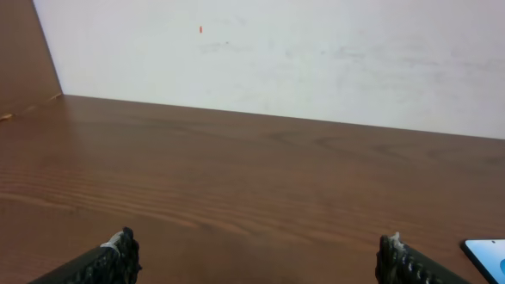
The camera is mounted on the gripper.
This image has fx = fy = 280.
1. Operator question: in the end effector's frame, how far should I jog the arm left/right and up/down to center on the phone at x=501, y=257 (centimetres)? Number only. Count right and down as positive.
[26.4, 16.2]
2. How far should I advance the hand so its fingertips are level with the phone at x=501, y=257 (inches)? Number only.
6.0
